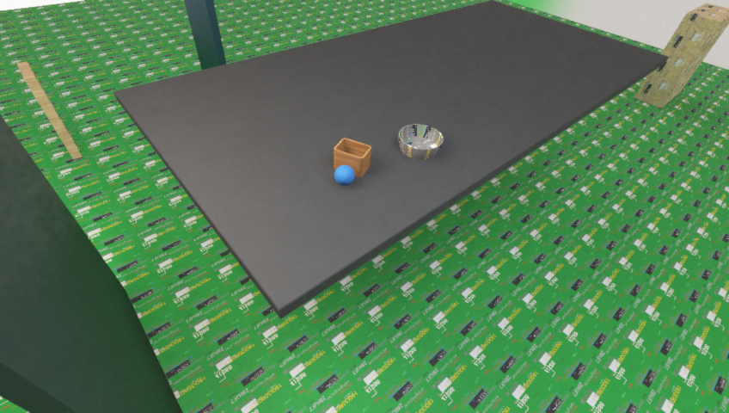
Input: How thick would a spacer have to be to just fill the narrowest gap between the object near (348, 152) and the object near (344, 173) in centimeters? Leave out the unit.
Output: 1
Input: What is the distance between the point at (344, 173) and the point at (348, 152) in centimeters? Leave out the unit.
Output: 10
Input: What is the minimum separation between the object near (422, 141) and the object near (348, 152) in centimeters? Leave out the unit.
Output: 9
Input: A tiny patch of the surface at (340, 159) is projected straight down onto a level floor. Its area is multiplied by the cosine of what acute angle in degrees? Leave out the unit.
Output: 90
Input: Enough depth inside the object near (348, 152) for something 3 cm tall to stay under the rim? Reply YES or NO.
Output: YES
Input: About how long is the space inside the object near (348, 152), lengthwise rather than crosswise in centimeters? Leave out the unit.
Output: 6
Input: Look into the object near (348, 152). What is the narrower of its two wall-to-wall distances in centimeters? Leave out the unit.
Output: 5
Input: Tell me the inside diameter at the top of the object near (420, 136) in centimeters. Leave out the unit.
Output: 10
